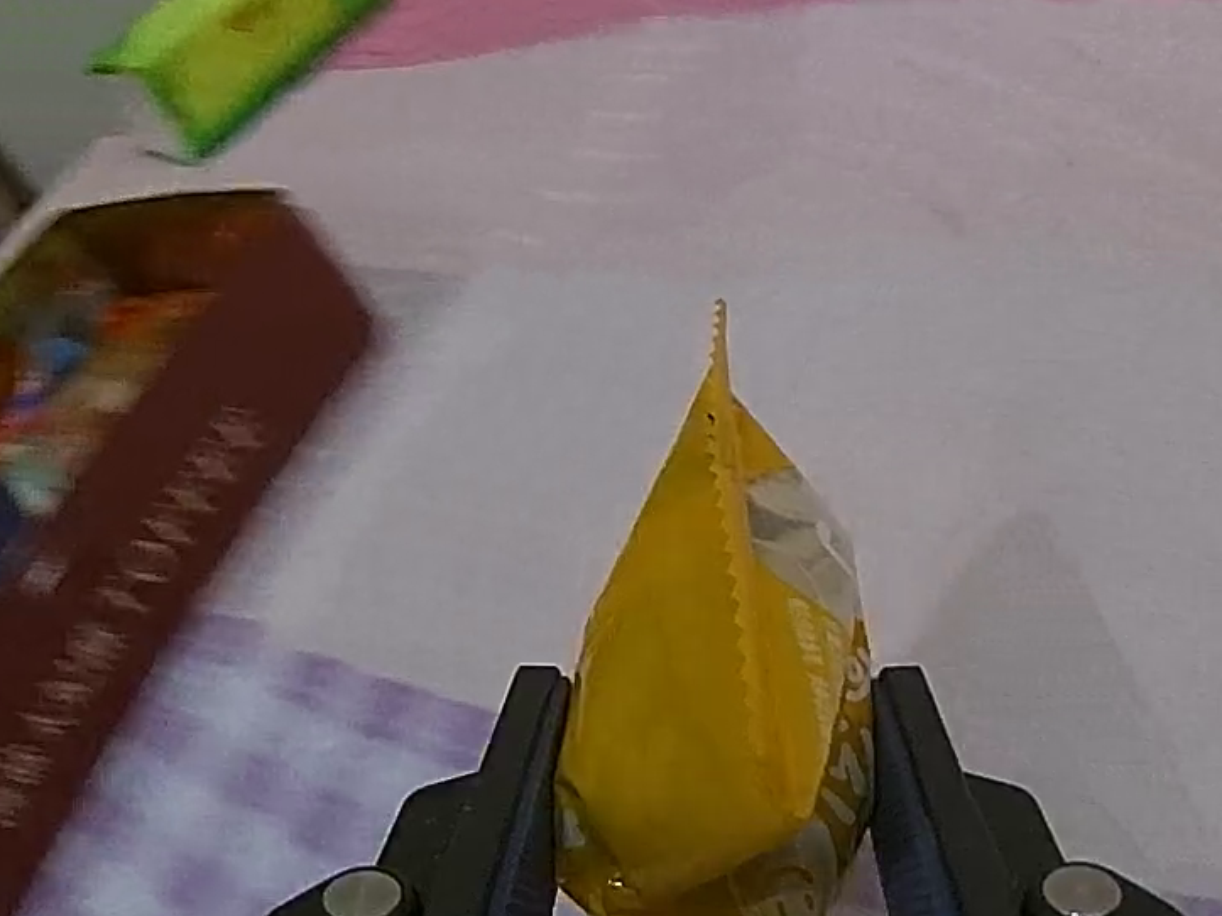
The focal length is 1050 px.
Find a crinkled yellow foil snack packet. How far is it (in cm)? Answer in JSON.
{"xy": [722, 722], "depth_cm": 9.3}
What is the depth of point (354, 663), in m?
0.206
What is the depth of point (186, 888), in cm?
18.1
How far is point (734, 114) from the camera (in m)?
0.296
